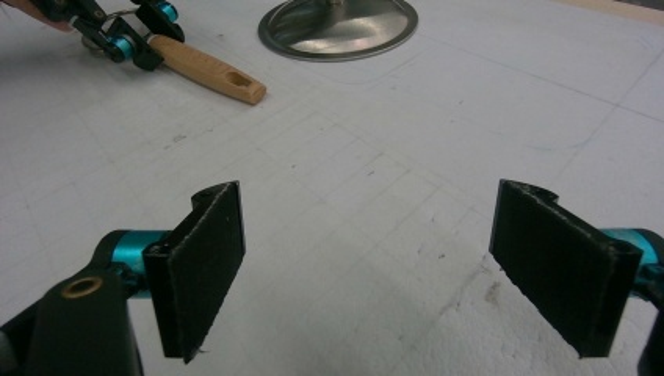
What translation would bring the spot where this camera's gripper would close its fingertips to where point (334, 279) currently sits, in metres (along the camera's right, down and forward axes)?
(-0.008, 0.034, 0.036)

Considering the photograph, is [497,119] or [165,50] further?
[165,50]

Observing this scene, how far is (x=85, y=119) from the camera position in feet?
0.803

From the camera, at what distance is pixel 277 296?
14.6 centimetres

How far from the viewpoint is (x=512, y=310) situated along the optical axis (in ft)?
0.439

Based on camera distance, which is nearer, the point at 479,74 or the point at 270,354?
the point at 270,354

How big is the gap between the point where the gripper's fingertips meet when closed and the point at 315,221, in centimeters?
6.1

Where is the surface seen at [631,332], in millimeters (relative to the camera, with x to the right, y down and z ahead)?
(111, 54, 125)

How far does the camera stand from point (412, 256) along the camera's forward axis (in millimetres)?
154

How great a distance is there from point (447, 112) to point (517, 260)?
149 millimetres

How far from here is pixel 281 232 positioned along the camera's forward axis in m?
0.168

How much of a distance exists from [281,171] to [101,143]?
0.130m

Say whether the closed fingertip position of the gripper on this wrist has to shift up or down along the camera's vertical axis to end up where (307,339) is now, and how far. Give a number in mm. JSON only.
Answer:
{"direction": "down", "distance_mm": 53}

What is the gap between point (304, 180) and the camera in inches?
7.45

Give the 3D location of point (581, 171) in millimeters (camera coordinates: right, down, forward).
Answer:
(132, -8, 179)

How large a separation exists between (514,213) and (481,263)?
6.6 centimetres

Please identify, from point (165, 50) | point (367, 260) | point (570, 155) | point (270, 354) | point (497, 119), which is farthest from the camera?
point (165, 50)

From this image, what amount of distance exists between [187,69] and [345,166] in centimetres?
15.6

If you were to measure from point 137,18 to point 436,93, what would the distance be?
276 millimetres

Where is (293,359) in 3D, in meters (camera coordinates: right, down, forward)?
(-0.014, 0.065, 0.129)

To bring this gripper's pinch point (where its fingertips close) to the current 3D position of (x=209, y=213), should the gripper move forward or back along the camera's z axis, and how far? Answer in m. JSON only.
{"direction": "back", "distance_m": 0.032}

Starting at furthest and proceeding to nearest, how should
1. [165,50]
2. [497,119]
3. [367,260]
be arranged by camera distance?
[165,50]
[497,119]
[367,260]

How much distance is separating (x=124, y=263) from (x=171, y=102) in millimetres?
210

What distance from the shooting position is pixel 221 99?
0.249 meters

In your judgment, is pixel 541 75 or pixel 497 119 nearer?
pixel 497 119

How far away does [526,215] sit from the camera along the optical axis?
8.5 cm

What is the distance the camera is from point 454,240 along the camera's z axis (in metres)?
0.157
